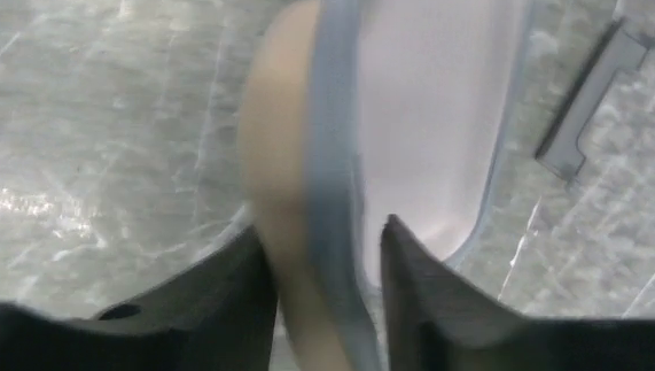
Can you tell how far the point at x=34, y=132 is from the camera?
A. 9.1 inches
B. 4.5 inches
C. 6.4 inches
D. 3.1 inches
A
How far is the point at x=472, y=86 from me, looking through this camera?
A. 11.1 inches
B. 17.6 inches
A
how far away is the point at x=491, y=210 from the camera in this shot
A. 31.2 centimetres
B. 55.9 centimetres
A
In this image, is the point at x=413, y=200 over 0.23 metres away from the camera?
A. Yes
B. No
A
